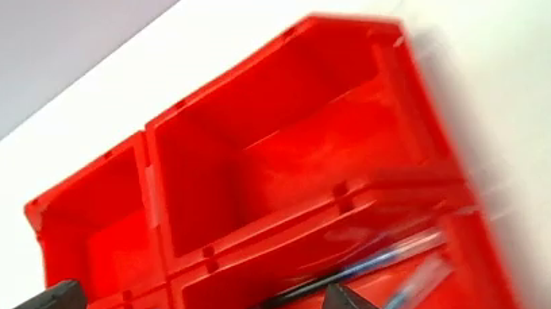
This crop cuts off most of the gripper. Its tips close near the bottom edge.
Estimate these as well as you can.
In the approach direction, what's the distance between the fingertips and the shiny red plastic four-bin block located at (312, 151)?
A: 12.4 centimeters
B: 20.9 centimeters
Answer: B
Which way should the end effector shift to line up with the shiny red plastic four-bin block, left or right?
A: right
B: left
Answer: A
